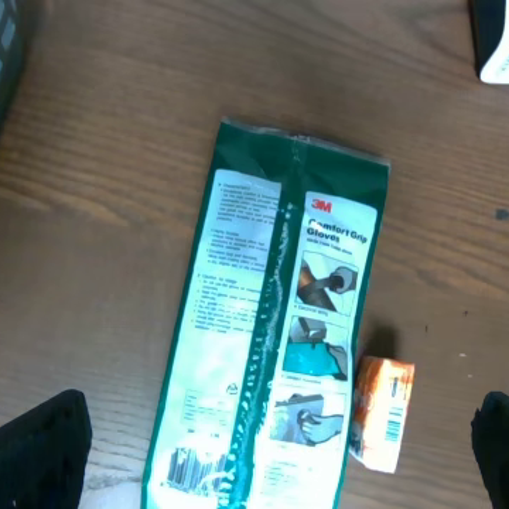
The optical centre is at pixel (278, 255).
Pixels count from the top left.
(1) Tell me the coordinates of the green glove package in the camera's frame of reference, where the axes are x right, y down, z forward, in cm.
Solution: (-2.0, 12.7, 31.0)
